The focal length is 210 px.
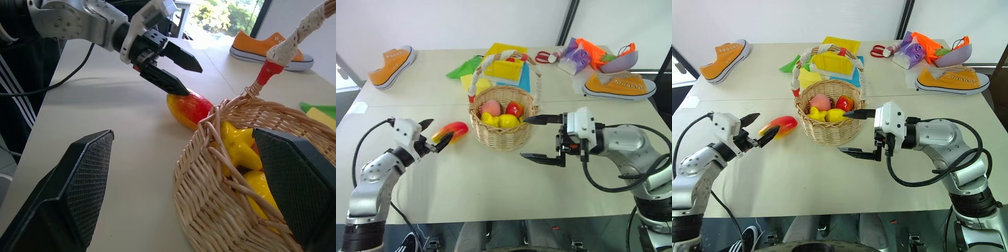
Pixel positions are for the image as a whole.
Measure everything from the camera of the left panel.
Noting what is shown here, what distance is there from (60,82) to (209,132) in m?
0.301

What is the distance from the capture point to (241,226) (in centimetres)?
15.0

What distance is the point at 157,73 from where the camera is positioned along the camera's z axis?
11.73 inches

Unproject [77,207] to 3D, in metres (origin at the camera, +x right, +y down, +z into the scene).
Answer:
(-0.027, 0.025, 0.063)

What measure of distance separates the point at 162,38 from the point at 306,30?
18.4 cm

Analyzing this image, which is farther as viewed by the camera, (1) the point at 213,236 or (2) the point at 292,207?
(1) the point at 213,236

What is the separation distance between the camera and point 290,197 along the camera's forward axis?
2.86 inches

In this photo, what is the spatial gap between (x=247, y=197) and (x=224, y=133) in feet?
0.295

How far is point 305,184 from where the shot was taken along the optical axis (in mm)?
65

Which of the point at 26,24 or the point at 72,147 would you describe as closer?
the point at 72,147

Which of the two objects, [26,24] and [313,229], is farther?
[26,24]

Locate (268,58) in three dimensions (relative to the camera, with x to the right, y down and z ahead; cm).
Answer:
(10.9, -7.1, 21.6)

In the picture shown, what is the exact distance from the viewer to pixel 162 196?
0.812 feet

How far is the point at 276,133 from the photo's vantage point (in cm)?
8.4

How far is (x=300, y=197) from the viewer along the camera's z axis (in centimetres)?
6.7

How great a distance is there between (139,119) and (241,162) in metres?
0.179

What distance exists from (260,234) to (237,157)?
8.9 cm

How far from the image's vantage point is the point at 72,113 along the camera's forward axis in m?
0.323

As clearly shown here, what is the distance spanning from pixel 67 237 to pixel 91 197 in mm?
14

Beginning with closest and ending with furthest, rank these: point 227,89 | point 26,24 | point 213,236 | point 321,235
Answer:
point 321,235 → point 213,236 → point 26,24 → point 227,89

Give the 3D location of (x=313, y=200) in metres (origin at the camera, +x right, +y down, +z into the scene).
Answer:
(0.045, 0.023, 0.062)

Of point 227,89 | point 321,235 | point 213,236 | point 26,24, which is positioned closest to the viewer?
point 321,235

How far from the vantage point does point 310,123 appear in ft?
0.846
